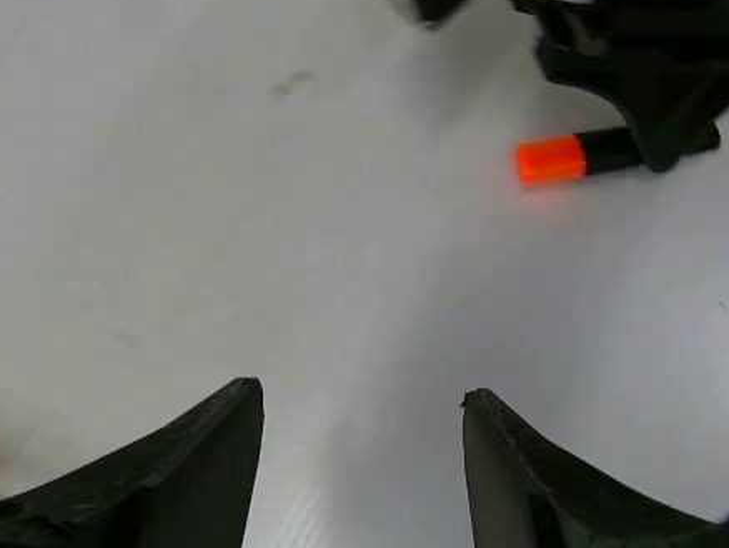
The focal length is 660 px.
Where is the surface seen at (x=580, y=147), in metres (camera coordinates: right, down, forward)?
(0.116, -0.067, 0.353)

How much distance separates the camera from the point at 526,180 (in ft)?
1.18

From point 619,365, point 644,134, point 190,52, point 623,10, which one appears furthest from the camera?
point 190,52

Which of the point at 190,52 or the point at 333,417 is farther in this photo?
the point at 190,52

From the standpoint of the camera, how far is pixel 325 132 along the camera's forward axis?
38.8cm

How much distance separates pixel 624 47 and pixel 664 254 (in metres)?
0.14

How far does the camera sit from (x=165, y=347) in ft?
1.17

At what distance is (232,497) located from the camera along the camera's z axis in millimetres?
122

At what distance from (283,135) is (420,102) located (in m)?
0.08

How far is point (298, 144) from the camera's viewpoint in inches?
15.24

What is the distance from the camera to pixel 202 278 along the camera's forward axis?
367 mm

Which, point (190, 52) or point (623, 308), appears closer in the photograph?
point (623, 308)

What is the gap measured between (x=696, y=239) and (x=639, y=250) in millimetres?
33

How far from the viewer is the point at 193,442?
104 millimetres

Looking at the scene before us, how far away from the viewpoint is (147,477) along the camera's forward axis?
8.8 centimetres

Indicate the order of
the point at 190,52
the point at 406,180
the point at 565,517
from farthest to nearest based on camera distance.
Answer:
the point at 190,52 > the point at 406,180 > the point at 565,517

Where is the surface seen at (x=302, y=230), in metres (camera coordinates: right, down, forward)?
(-0.035, -0.024, 0.372)

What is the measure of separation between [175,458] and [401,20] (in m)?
0.36

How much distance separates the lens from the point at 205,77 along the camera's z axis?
40.2cm

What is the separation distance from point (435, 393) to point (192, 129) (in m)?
0.21

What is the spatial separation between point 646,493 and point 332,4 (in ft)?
1.10

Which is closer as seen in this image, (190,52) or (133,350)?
(133,350)

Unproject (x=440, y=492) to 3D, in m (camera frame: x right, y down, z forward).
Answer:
(0.039, 0.112, 0.328)
